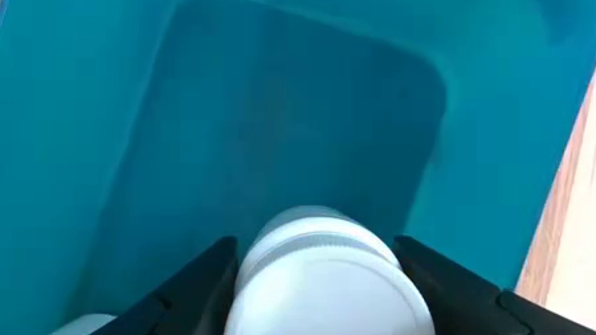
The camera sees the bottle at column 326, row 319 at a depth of 7.2 cm.
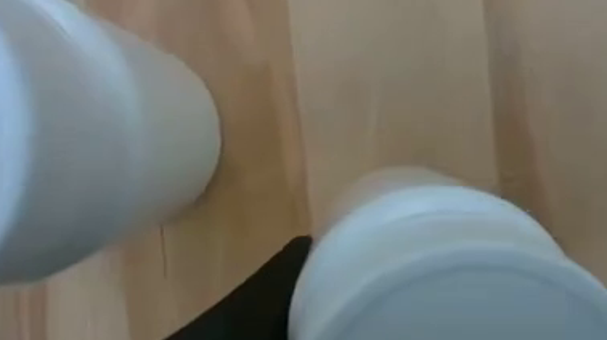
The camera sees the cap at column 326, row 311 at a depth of 5.5 cm.
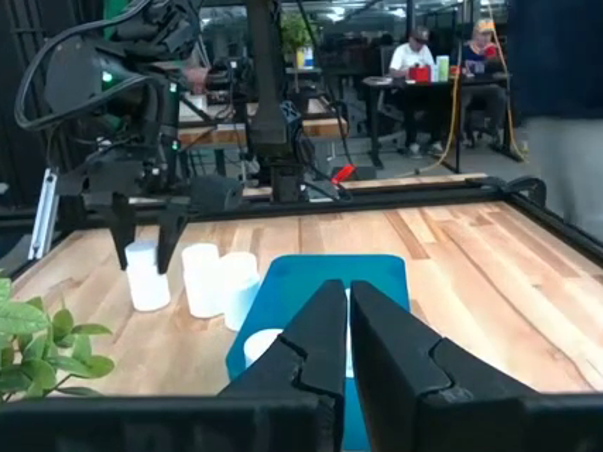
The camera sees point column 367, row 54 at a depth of 430.0 cm.
